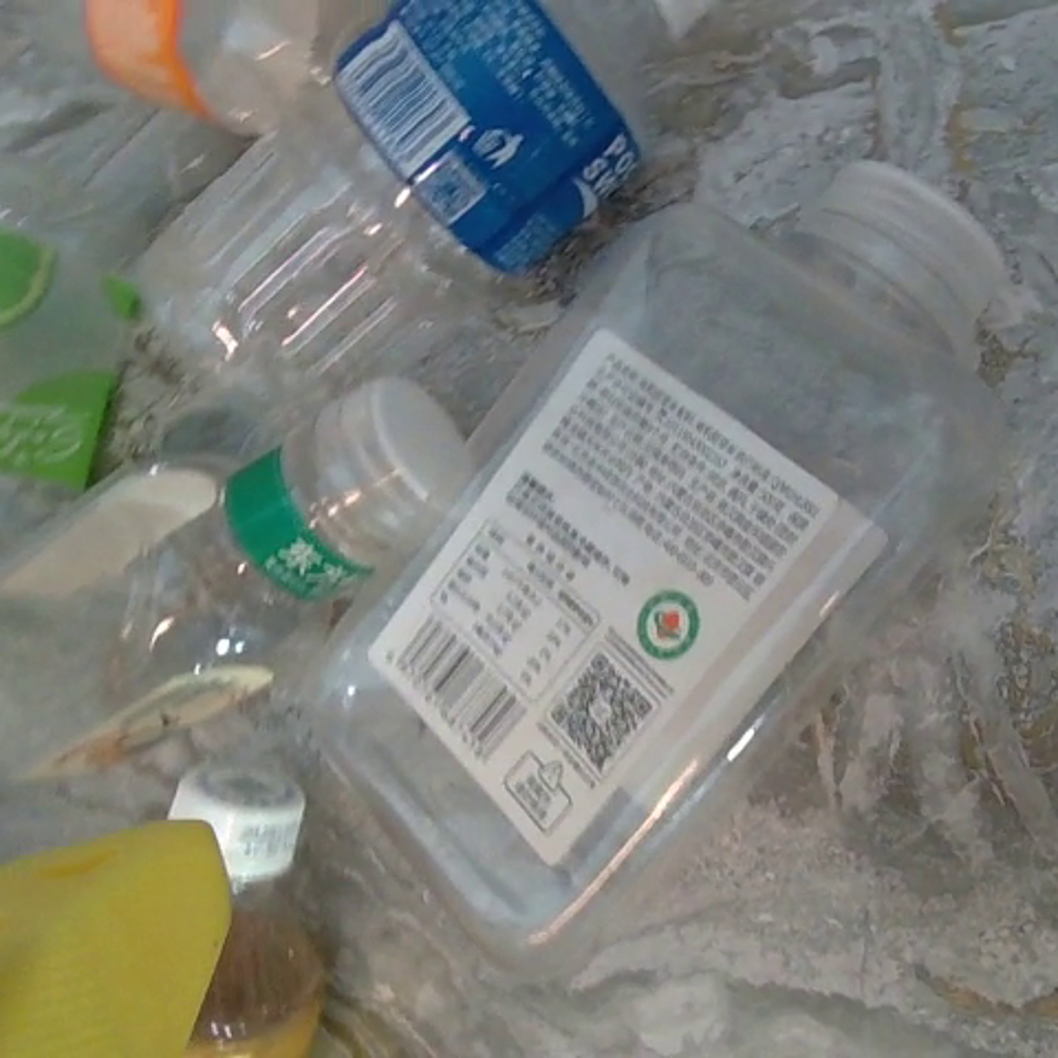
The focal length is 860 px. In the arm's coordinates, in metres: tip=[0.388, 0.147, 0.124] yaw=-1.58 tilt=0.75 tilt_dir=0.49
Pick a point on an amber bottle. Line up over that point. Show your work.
Amber bottle: at (252, 937)
Spot straight below the gripper: (845, 778)
Gap right in the image ~ -0.145 m
Gap up in the image ~ -0.040 m
Image right, in the arm's axes = (cos(yaw), sin(yaw)) = (cos(-1.58), sin(-1.58)) = (-0.009, -1.000)
Image up, in the arm's axes = (-sin(yaw), cos(yaw)) = (1.000, -0.009)
Move = gap right * image right + gap up * image up = -0.145 * (-0.009, -1.000) + (-0.040) * (1.000, -0.009) = (-0.039, 0.145) m
New position = tip + move = (0.388, 0.147) + (-0.039, 0.145) = (0.349, 0.292) m
Distance to move = sqrt((-0.039)**2 + 0.145**2) = 0.150 m
Lined up already (within 0.02 m)? 0.150 >= 0.02, so no
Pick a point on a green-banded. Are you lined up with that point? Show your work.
Green-banded: at (307, 541)
Spot straight below the gripper: (845, 778)
Gap right in the image ~ -0.112 m
Gap up in the image ~ 0.055 m
Image right, in the arm's axes = (cos(yaw), sin(yaw)) = (cos(-1.58), sin(-1.58)) = (-0.009, -1.000)
Image up, in the arm's axes = (-sin(yaw), cos(yaw)) = (1.000, -0.009)
Move = gap right * image right + gap up * image up = -0.112 * (-0.009, -1.000) + 0.055 * (1.000, -0.009) = (0.056, 0.112) m
New position = tip + move = (0.388, 0.147) + (0.056, 0.112) = (0.444, 0.259) m
Distance to move = sqrt(0.056**2 + 0.112**2) = 0.125 m
Lined up (within 0.02 m)? 0.125 >= 0.02, so no
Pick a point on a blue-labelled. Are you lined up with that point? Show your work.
Blue-labelled: at (479, 113)
Spot straight below the gripper: (845, 778)
Gap right in the image ~ -0.056 m
Gap up in the image ~ 0.140 m
Image right, in the arm's axes = (cos(yaw), sin(yaw)) = (cos(-1.58), sin(-1.58)) = (-0.009, -1.000)
Image up, in the arm's axes = (-sin(yaw), cos(yaw)) = (1.000, -0.009)
Move = gap right * image right + gap up * image up = -0.056 * (-0.009, -1.000) + 0.140 * (1.000, -0.009) = (0.141, 0.055) m
New position = tip + move = (0.388, 0.147) + (0.141, 0.055) = (0.529, 0.202) m
Distance to move = sqrt(0.141**2 + 0.055**2) = 0.151 m
Lined up (within 0.02 m)? 0.151 >= 0.02, so no
